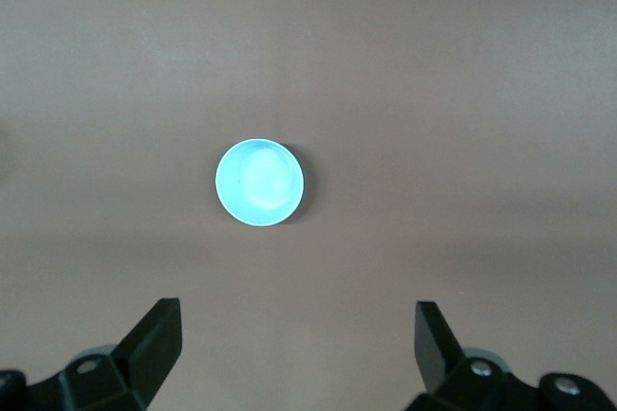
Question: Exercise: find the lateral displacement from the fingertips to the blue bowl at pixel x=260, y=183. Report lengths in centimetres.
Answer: 8 centimeters to the left

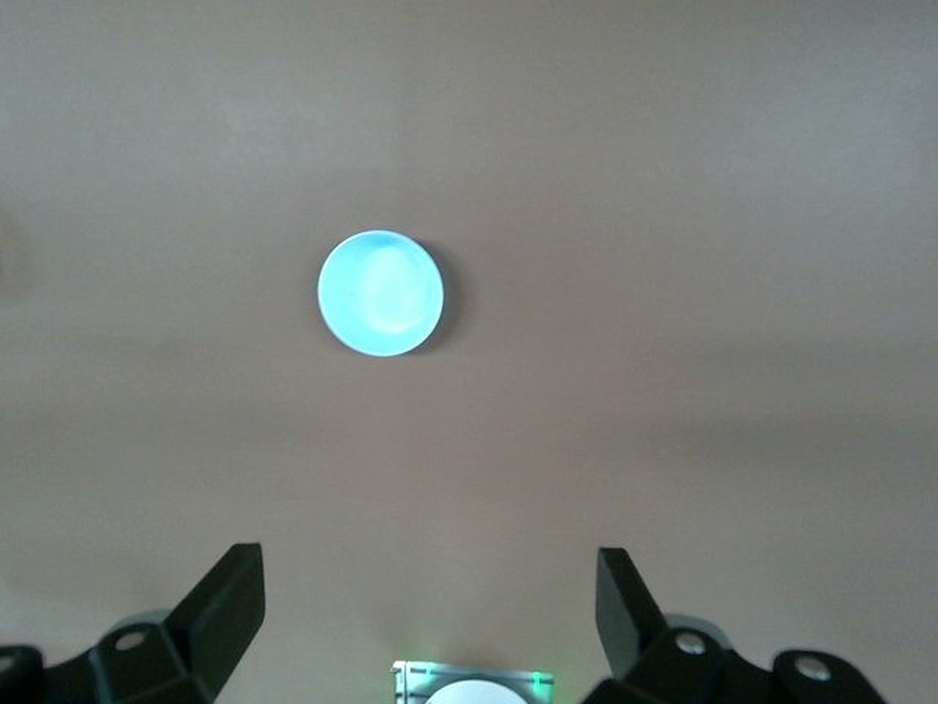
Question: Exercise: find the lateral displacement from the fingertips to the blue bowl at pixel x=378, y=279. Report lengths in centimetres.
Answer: 8 centimeters to the left

